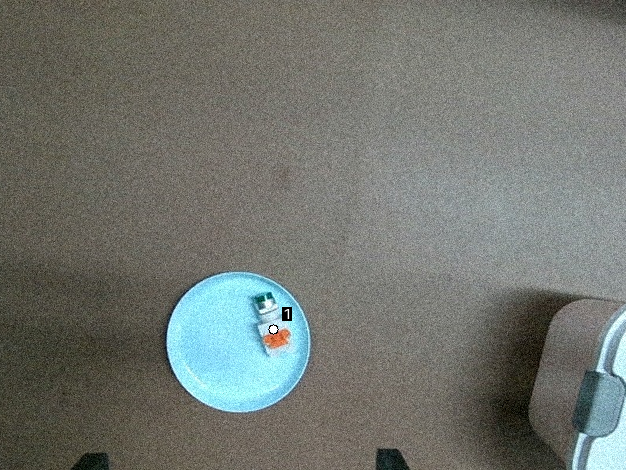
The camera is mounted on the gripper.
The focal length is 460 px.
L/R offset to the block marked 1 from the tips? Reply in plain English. The side offset from the fingertips to the block marked 1 works out to 7 millimetres to the right.
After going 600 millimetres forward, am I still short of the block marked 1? no
